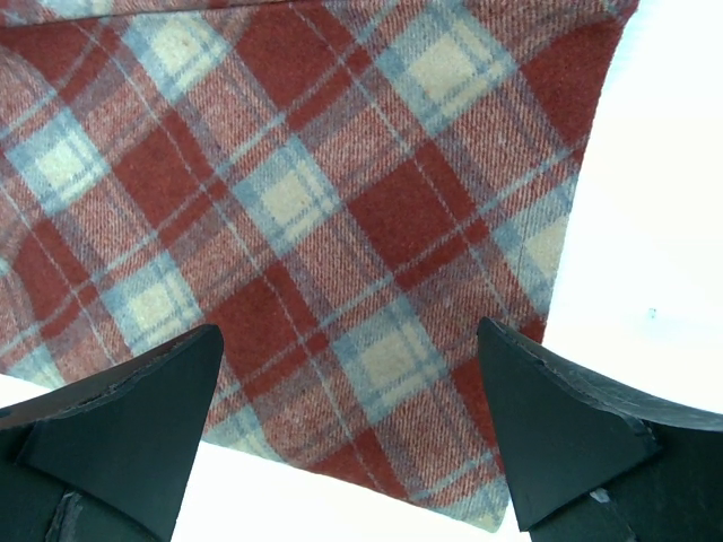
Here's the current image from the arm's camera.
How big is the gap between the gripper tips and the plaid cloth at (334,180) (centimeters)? 8.3 cm
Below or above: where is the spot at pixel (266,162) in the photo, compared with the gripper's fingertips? above
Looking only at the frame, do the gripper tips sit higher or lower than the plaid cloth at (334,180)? lower
